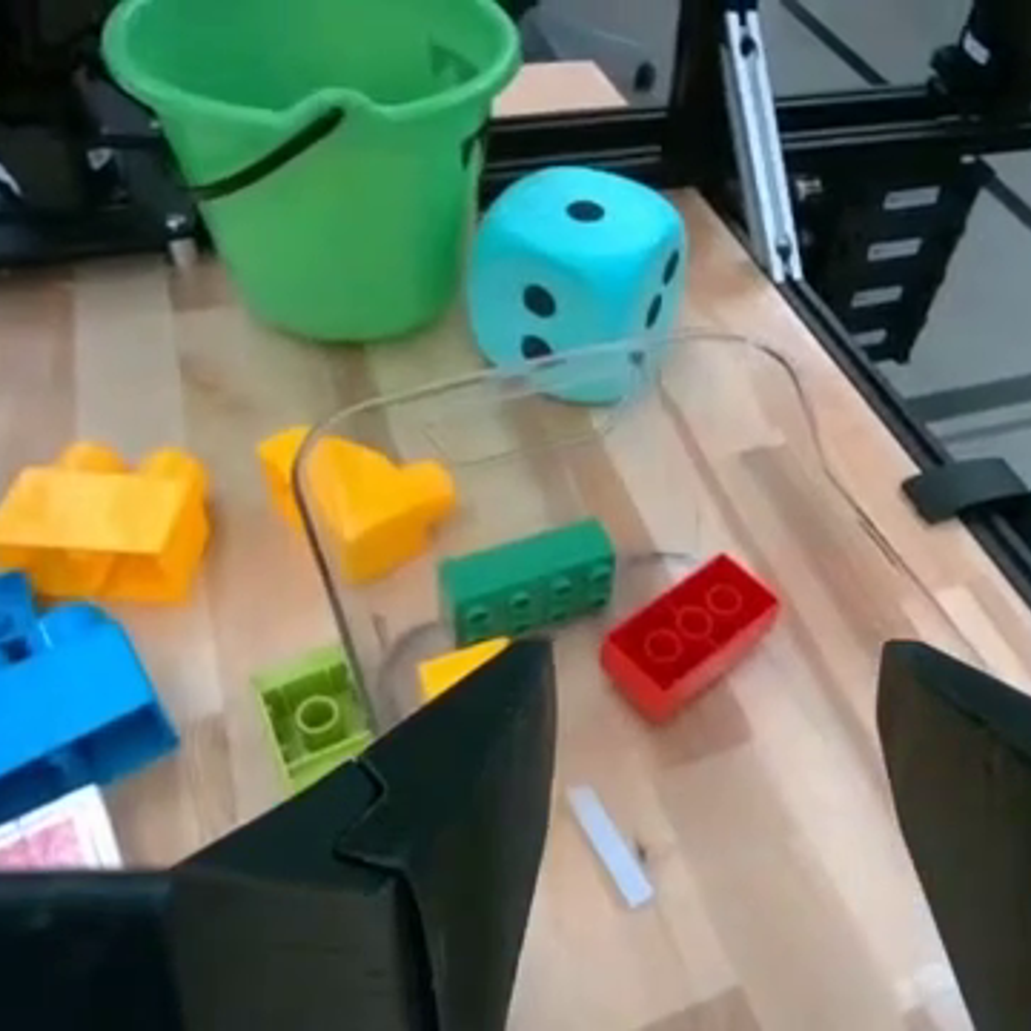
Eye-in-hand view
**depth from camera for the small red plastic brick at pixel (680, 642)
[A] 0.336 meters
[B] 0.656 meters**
[A] 0.336 meters

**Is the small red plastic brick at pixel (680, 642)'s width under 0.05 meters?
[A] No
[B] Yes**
[B] Yes

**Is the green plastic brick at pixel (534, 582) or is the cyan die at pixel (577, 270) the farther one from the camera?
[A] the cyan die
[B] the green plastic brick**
[A] the cyan die

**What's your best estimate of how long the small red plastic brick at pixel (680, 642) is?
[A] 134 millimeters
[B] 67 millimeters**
[B] 67 millimeters

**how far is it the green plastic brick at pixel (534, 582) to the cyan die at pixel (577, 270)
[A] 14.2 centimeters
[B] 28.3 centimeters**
[A] 14.2 centimeters

